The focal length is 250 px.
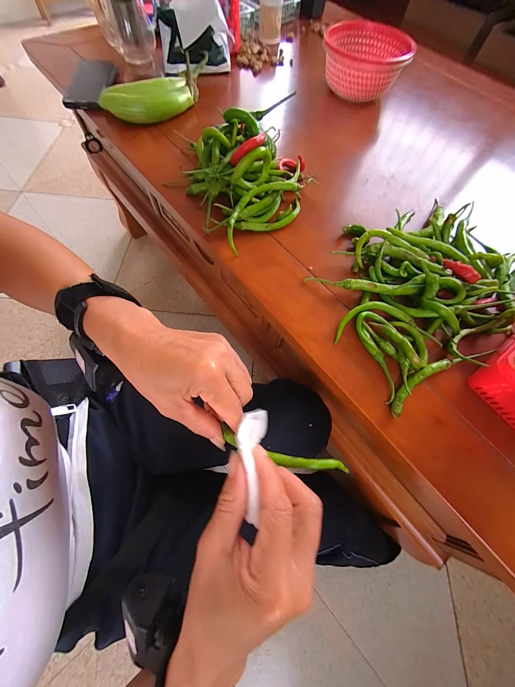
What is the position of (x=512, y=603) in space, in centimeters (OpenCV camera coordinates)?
(65.7, 66.9, 64.0)

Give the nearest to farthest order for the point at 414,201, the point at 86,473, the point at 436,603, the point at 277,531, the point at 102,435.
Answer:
the point at 277,531 → the point at 86,473 → the point at 102,435 → the point at 414,201 → the point at 436,603

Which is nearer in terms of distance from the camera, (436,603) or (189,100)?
(189,100)

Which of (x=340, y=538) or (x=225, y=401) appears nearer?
(x=225, y=401)

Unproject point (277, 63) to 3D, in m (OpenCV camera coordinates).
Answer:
(0.049, -0.680, 0.603)

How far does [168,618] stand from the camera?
18.6 centimetres

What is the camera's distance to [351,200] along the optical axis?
1.373ft

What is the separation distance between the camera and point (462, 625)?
0.627 metres

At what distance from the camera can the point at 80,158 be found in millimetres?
1220

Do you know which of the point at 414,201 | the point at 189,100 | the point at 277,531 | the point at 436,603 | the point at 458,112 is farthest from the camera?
the point at 436,603

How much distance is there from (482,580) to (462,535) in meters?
0.559

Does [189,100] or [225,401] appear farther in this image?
[189,100]

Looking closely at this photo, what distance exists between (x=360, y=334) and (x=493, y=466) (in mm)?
190

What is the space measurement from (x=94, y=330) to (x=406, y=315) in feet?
1.094

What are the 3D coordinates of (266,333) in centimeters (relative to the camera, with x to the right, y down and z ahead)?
(1.7, -1.9, 48.8)

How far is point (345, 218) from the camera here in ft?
1.323

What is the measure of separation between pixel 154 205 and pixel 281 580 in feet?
2.380

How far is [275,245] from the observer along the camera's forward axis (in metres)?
0.366

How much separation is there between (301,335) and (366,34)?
0.715 meters

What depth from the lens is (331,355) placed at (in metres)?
0.302

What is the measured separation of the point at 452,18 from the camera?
1046 millimetres

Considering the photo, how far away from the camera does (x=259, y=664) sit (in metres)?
0.622

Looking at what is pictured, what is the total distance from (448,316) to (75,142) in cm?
180.4
